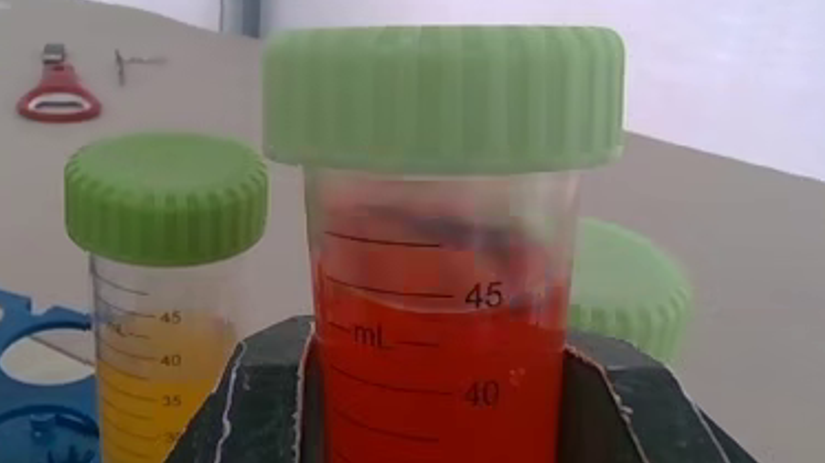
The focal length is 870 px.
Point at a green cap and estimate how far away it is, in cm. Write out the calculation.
Position in the image: (360, 98)
Edges: (265, 100), (620, 100)
Size in the image = 620 - 265 = 355 px
Physical size ≈ 3.1 cm
Distance = focal length × physical size / size in the image = 870 × 3.1 / 355 = 7.6 cm
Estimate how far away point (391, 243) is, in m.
0.075
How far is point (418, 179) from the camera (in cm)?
7.2
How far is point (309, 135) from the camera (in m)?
0.074
